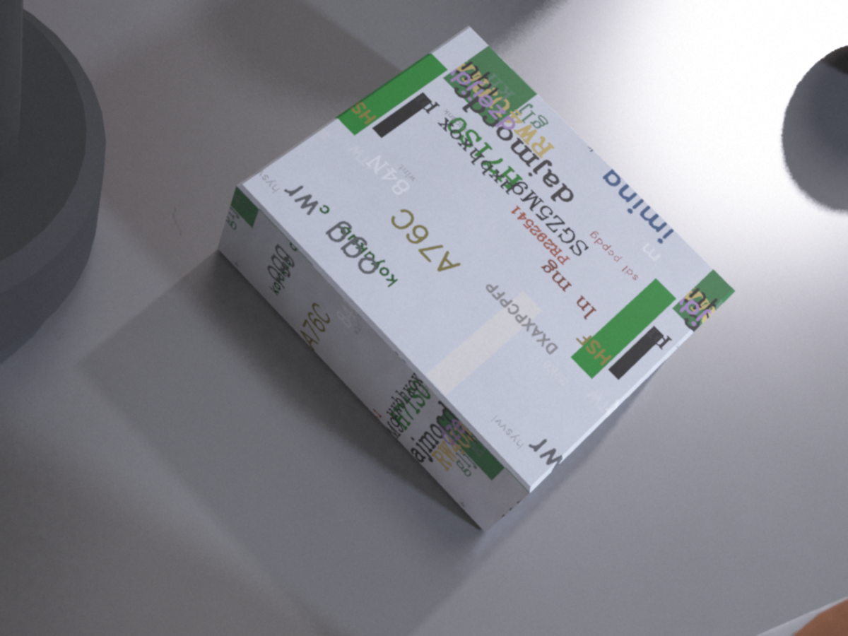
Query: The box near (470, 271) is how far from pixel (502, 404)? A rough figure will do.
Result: approx 3 cm
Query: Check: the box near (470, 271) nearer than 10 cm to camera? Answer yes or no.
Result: No.
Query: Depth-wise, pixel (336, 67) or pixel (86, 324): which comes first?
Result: The nearer one is pixel (86, 324).
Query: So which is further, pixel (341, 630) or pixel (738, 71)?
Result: pixel (738, 71)
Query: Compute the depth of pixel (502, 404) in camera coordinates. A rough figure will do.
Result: That's 27 cm.
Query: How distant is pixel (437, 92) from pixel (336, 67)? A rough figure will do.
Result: Best guess: 4 cm.
